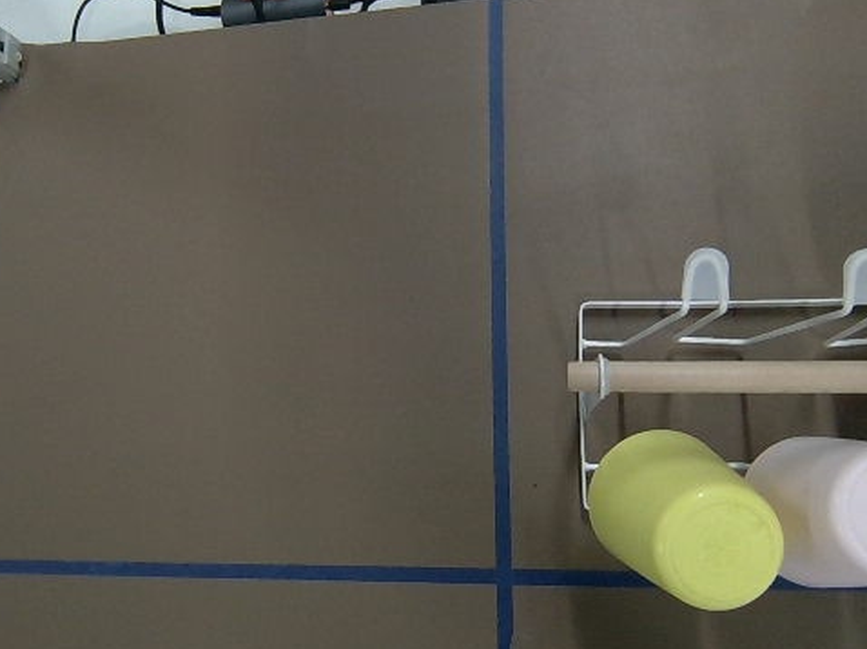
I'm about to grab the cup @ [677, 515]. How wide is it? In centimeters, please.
6.2cm or so.
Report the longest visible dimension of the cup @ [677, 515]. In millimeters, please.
It comes to about 100mm.
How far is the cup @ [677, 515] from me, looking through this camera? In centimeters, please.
Its depth is about 36.3cm.
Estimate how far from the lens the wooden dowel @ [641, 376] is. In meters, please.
0.365m from the camera.
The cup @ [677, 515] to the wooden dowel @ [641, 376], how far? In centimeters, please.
Looks like 6.2cm.
